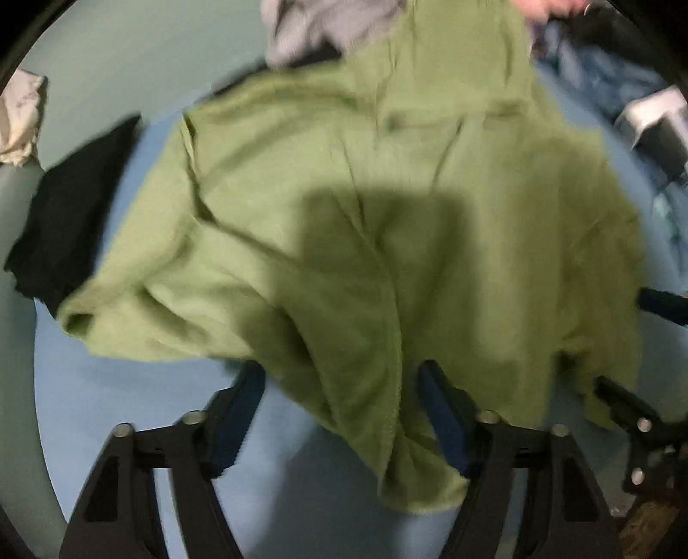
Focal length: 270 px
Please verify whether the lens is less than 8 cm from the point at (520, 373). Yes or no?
no
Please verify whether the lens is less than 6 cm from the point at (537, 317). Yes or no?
no
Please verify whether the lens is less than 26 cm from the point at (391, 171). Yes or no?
yes
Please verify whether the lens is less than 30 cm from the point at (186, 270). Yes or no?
yes
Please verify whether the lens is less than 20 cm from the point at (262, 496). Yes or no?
yes
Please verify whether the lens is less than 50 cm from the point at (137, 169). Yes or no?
yes
